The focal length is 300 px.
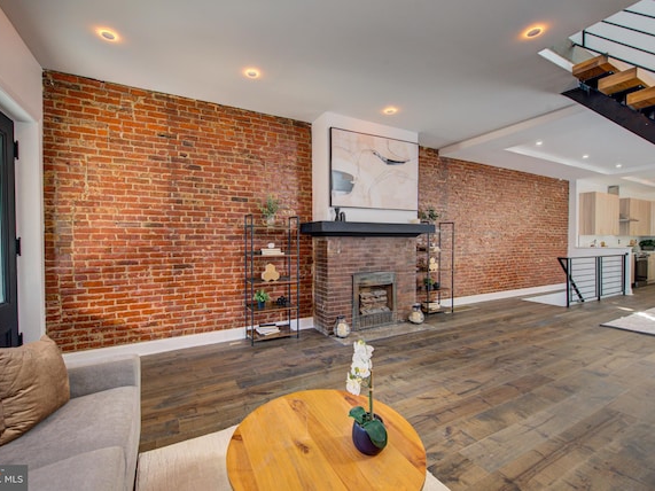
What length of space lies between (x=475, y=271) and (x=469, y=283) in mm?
301

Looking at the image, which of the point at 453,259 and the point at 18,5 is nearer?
the point at 18,5

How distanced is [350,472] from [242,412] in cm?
134

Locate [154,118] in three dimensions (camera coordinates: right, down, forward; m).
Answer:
(-1.95, -1.42, 3.26)

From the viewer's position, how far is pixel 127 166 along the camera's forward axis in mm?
3145

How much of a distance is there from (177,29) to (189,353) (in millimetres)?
3102

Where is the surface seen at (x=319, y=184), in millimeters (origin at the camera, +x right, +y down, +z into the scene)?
(-119, -844, 4088)

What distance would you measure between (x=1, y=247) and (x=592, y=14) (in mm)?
4950

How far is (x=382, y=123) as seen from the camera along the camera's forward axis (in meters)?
4.33

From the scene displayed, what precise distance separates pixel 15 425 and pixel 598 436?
3.23 m

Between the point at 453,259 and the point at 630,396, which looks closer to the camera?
the point at 630,396

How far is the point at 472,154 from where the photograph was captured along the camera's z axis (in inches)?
217

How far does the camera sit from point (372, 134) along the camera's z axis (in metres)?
4.28

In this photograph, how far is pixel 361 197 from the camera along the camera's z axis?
4204 mm

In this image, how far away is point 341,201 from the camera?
4035mm

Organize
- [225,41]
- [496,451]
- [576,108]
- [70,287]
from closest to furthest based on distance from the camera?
1. [496,451]
2. [225,41]
3. [70,287]
4. [576,108]

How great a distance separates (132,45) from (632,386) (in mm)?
5221

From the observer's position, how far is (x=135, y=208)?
125 inches

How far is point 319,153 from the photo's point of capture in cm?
408

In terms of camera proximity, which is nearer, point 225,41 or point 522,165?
point 225,41

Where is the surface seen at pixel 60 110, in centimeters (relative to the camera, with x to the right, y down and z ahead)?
(-268, -135, 286)

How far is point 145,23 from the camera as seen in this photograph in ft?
7.34

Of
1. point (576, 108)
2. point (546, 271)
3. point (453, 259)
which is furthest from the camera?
point (546, 271)
